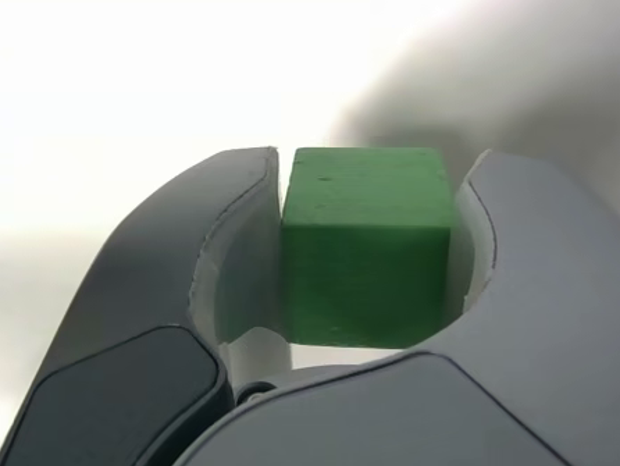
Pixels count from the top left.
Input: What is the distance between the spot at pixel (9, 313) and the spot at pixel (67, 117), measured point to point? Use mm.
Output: Roughly 136 millimetres.
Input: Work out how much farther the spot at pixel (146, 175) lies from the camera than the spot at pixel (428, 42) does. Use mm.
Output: Roughly 45 millimetres.
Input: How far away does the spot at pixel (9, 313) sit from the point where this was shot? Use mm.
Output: Roughly 297 millimetres.
